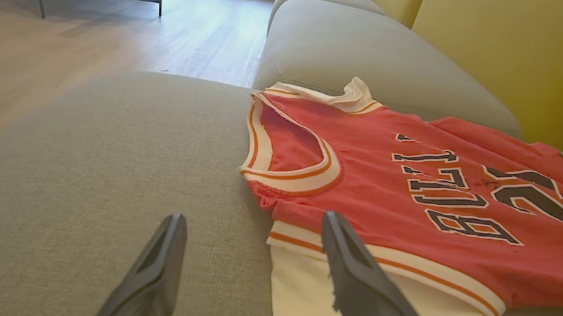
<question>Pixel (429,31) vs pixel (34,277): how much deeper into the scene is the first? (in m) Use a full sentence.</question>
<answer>The range offset of pixel (429,31) beyond pixel (34,277) is 1.138 metres.</answer>
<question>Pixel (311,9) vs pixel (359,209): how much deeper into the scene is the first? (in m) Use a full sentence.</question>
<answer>The range offset of pixel (311,9) beyond pixel (359,209) is 0.966 metres.</answer>
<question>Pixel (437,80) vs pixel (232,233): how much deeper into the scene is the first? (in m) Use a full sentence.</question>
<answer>The range offset of pixel (437,80) beyond pixel (232,233) is 0.552 metres.</answer>
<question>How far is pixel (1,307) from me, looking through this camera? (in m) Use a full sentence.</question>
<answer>Measured from the camera, pixel (1,307) is 0.159 metres away.</answer>
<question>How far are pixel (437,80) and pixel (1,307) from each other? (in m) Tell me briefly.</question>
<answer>Straight-line distance, pixel (437,80) to pixel (1,307): 0.824 metres.</answer>
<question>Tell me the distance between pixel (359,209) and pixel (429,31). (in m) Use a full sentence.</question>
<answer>Going straight from pixel (359,209) to pixel (429,31) covers 1.258 metres.</answer>
